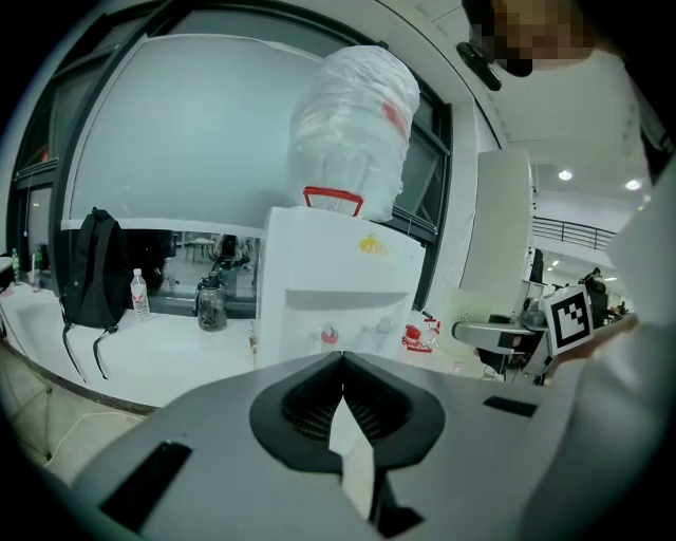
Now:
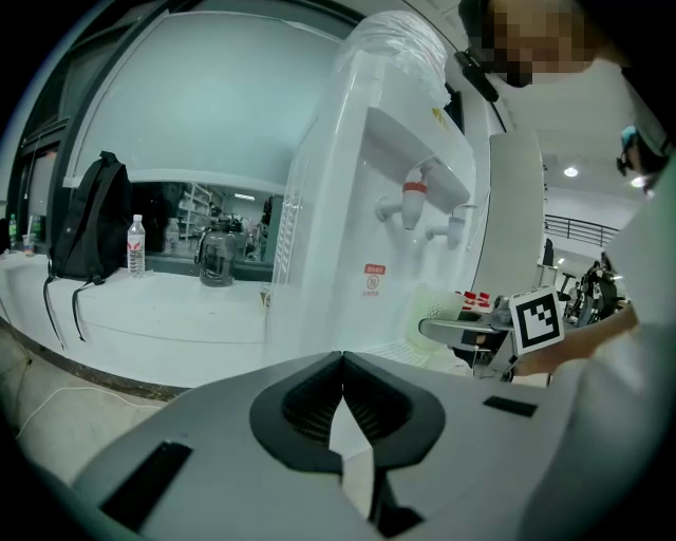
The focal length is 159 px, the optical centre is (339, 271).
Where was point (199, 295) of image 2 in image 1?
[198, 337]
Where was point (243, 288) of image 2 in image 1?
[235, 333]
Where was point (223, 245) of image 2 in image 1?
[215, 299]
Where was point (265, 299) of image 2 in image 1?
[253, 345]
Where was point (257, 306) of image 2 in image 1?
[247, 353]
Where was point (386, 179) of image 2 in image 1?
[316, 312]
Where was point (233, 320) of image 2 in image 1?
[229, 365]
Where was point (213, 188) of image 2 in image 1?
[201, 233]
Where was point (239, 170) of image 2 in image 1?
[222, 217]
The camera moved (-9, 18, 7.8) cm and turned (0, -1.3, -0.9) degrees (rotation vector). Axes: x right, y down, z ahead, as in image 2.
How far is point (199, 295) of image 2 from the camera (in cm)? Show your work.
Match in image 1: (198, 337)
Lens distortion: too large to triangulate
Depth: about 38.5 cm
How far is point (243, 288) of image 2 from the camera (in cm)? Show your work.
Match in image 1: (235, 333)
Lens distortion: too large to triangulate
Depth: about 50.7 cm
